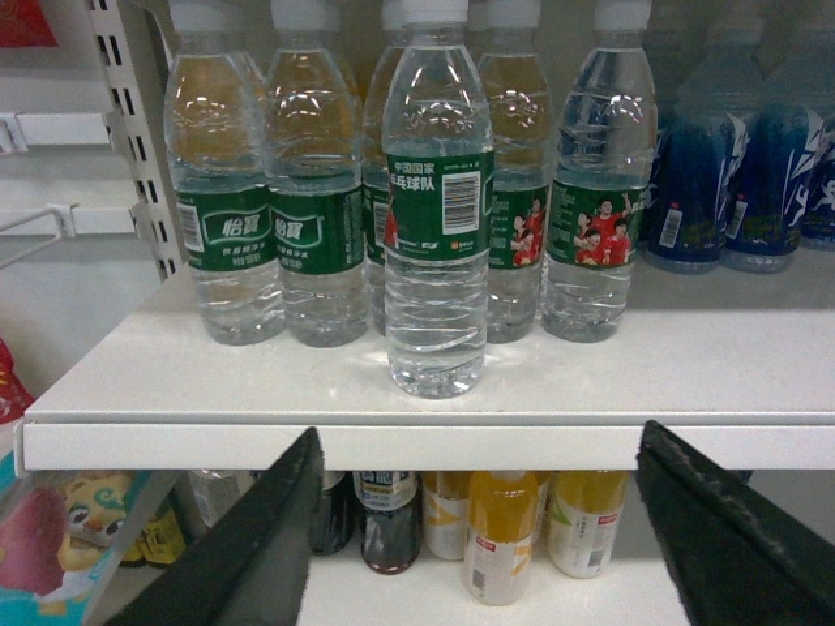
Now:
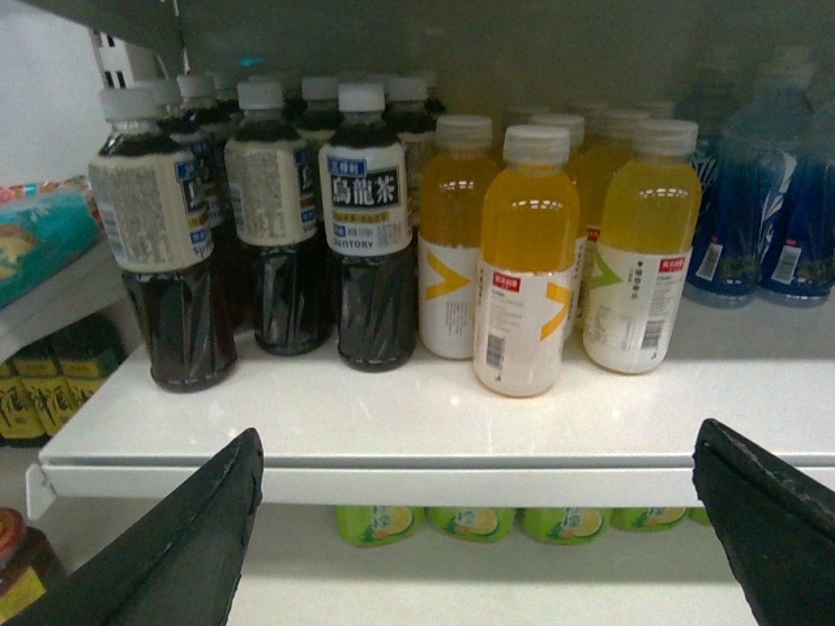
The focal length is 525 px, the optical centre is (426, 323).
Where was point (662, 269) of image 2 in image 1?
[601, 521]
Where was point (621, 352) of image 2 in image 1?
[574, 566]
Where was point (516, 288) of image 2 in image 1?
[493, 548]
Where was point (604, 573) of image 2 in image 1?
out of view
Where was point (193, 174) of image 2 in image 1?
hidden
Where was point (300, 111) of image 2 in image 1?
hidden
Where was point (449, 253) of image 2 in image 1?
[446, 501]
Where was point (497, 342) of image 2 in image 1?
[480, 574]
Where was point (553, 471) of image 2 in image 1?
out of view
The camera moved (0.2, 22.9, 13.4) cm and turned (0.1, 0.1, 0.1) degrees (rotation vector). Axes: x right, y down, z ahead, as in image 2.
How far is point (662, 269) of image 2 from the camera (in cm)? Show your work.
In image 1: (601, 521)
Lens distortion: small
Without the rotation = (601, 521) rotated by (-0.1, -0.1, -0.1) degrees = (600, 522)
Shift in y = 522 - 269 = 253 px
Pixels from centre = 522 - 323 = 199 px
Depth = (focal length * move down - pixels from centre * move ahead) / shift = (525 * 22.9 - 199 * 13.4) / 253 = (12022.5 - 2666.6) / 253 = 9355.9 / 253 = 37.0 cm
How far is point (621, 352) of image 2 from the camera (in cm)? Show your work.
In image 1: (574, 566)
Lens distortion: small
Without the rotation = (574, 566) rotated by (-0.1, -0.1, -0.1) degrees = (574, 567)
Shift in y = 567 - 352 = 215 px
Pixels from centre = 567 - 323 = 244 px
Depth = (focal length * move down - pixels from centre * move ahead) / shift = (525 * 22.9 - 244 * 13.4) / 215 = (12022.5 - 3269.6) / 215 = 8752.9 / 215 = 40.7 cm
